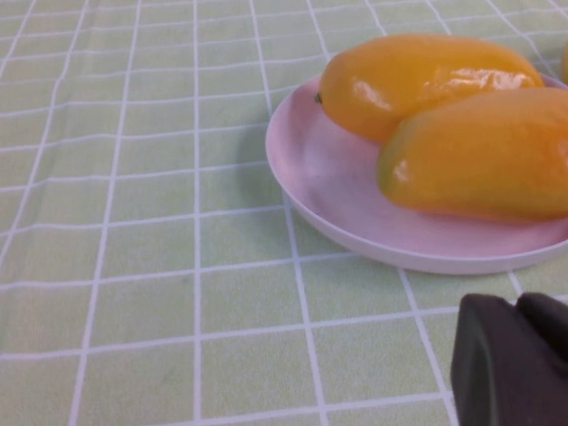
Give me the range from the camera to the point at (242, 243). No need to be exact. 31 centimeters
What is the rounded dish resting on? It is resting on a pale green surface with a grid of light lines.
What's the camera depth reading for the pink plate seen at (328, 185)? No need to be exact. 34 centimeters
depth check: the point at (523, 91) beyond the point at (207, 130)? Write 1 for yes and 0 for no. 0
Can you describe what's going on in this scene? A pink plate holding two shiny orange-yellow, fruit-like objects sits toward the upper right on a pale green surface marked with a grid of light lines. Part of a dark gripper shows in the lower right corner, and another yellowish object is just visible at the right edge near the top.
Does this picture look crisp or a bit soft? It looks a bit soft and grainy, without much fine detail.
